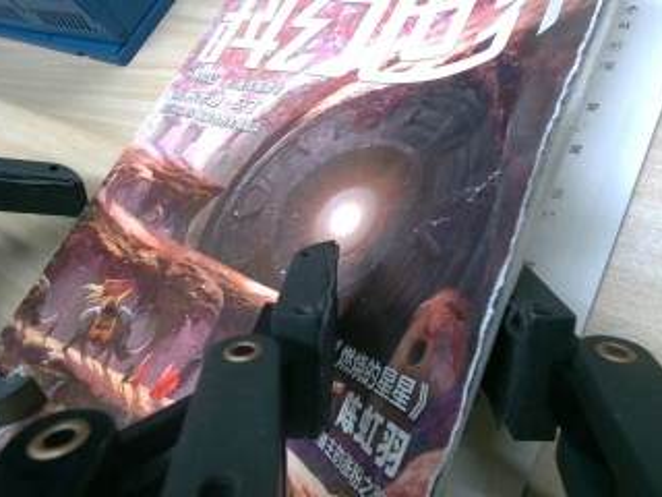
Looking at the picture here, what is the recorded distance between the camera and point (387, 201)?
111mm

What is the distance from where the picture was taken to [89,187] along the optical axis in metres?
0.21

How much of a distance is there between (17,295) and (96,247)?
49 mm

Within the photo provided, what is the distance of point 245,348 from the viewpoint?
72 millimetres

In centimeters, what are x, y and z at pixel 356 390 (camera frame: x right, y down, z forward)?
(0.5, 2.8, 8.9)

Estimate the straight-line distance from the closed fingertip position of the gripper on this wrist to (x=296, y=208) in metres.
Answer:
0.04

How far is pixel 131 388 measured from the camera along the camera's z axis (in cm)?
12.8

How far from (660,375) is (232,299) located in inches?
3.86

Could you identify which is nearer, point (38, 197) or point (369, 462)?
point (369, 462)

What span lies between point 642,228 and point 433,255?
55 mm

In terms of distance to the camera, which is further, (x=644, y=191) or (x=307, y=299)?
(x=644, y=191)

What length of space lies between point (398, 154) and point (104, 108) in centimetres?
17.8

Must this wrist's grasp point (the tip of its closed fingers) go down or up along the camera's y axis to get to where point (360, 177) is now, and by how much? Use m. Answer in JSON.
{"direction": "up", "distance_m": 0.026}

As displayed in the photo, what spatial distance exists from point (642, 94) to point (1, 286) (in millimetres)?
251

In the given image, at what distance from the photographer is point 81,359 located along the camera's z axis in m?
0.16

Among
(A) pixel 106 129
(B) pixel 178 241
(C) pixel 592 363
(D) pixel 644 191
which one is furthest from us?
(A) pixel 106 129

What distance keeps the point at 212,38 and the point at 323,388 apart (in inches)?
7.40

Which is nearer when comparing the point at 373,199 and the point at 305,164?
the point at 373,199

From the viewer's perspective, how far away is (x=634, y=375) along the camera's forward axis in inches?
2.32

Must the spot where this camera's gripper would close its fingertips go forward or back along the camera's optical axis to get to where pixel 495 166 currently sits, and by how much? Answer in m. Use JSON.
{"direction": "back", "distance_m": 0.018}

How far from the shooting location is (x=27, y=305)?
18.2 cm

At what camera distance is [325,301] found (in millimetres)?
78

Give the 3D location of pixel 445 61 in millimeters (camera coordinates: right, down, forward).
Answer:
(34, -55, 131)

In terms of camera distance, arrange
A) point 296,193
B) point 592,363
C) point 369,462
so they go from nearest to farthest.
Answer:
point 592,363 < point 369,462 < point 296,193

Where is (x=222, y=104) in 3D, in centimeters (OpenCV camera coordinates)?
(-4.4, -5.8, 18.5)

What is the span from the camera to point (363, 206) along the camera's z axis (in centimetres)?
11.5

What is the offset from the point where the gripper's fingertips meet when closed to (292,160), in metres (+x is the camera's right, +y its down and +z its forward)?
(-0.029, -0.035, 0.036)
